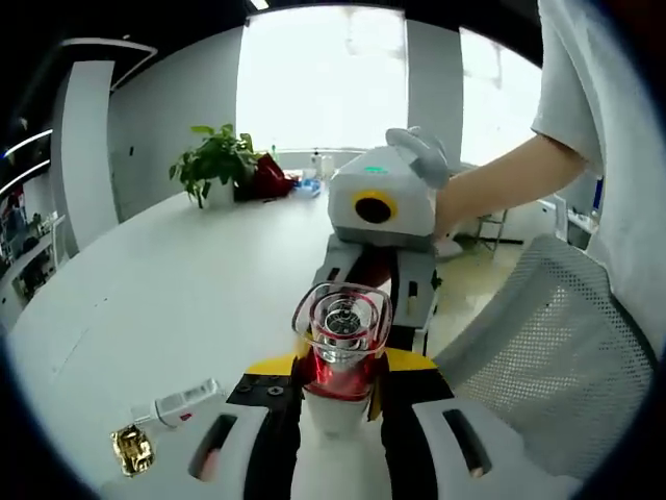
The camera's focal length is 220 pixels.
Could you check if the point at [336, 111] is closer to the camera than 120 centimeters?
No.
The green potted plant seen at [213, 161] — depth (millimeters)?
662 millimeters.
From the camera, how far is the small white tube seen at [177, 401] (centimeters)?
13.5 centimeters.
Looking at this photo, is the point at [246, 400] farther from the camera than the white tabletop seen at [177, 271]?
No.
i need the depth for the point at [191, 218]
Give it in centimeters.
68.8 centimeters.
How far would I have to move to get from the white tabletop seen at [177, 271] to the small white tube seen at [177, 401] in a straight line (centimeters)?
33.1 centimeters.
